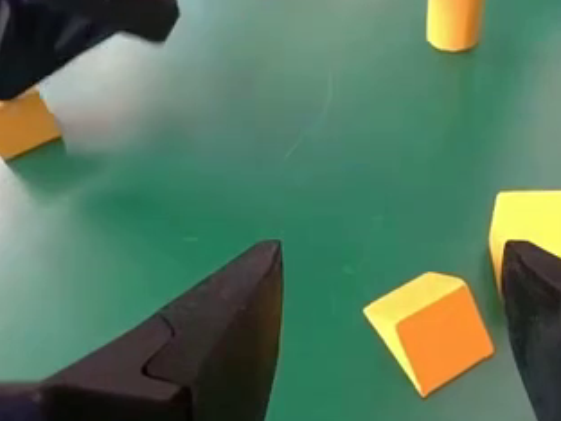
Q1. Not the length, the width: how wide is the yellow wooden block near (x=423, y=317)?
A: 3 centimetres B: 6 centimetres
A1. A

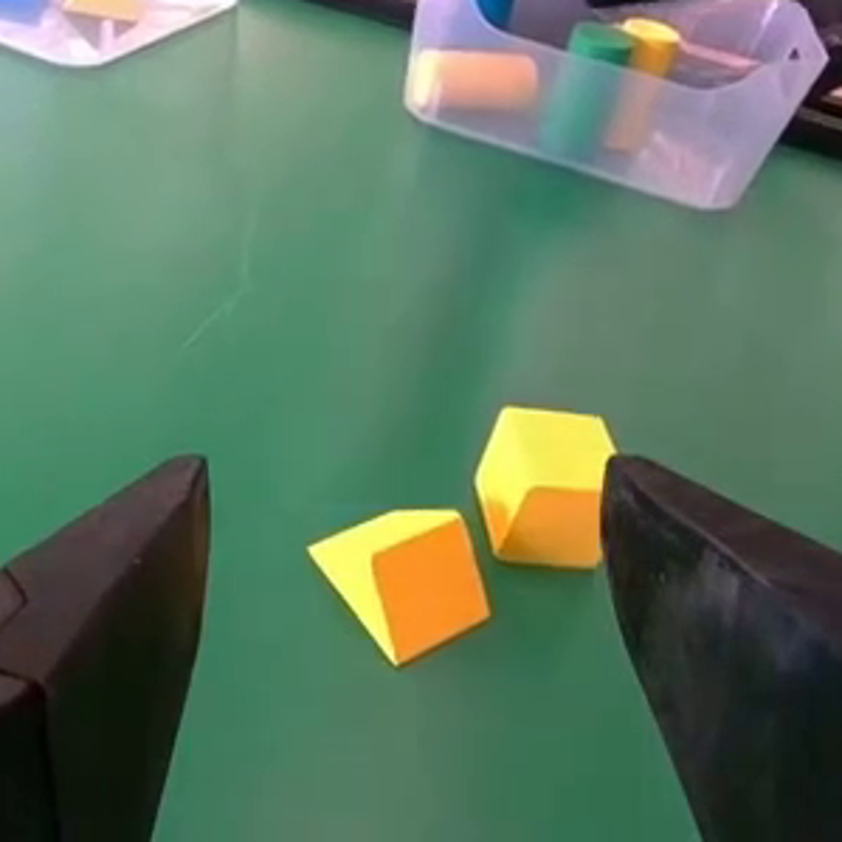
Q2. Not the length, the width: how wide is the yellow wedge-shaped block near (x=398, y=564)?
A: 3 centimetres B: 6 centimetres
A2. A

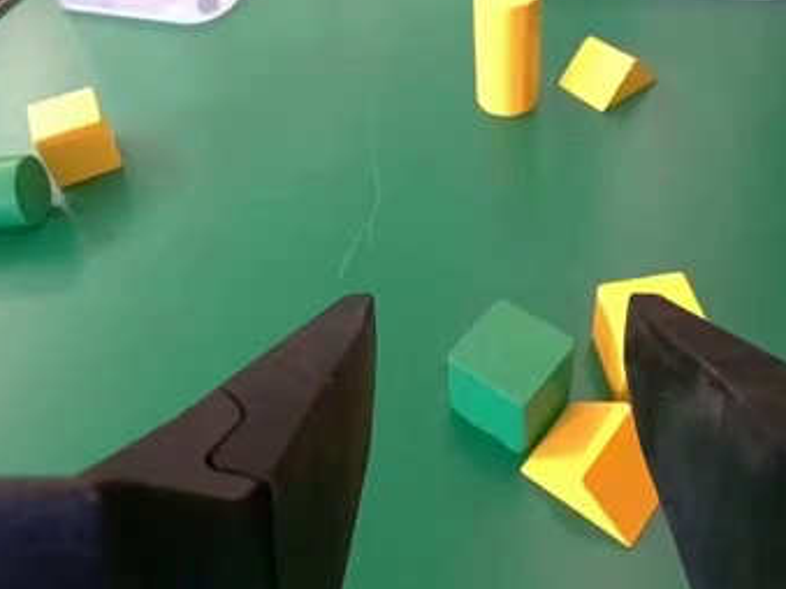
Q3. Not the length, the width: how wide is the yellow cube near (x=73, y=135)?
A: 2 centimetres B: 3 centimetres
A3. B

